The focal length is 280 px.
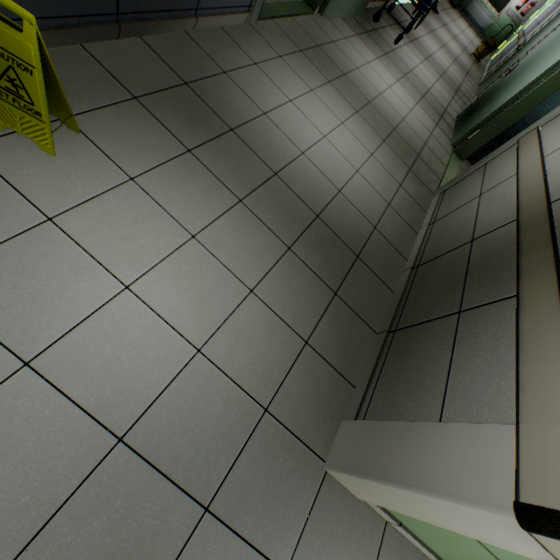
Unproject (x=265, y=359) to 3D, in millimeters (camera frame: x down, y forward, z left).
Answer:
(476, 1682, 87)

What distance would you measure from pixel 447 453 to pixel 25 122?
2473mm

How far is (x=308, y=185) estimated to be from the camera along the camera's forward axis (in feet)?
8.25

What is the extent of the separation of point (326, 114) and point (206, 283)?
2.59 m

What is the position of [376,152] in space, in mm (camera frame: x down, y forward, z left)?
(-1542, 3391, -1171)

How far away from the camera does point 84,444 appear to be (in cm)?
115

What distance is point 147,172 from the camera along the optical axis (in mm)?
1778

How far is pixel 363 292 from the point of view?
7.62 ft

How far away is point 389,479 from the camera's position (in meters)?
1.23

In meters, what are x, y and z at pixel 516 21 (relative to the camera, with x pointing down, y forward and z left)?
(-10.34, 11.20, -9.46)

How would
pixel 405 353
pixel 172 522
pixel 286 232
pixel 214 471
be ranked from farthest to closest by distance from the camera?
1. pixel 286 232
2. pixel 405 353
3. pixel 214 471
4. pixel 172 522

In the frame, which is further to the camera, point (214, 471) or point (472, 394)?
point (214, 471)

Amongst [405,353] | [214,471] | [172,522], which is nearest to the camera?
[172,522]

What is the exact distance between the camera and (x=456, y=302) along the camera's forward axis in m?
1.80

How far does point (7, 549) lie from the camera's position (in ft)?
3.15

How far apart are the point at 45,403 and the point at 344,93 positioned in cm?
419

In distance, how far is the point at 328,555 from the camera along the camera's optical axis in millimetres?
1438

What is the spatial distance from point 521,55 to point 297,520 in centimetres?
923

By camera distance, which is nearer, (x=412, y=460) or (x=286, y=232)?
(x=412, y=460)

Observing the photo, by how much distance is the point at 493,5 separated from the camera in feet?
37.3

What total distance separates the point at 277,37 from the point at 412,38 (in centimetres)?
508

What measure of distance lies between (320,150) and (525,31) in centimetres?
1178

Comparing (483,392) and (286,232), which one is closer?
(483,392)
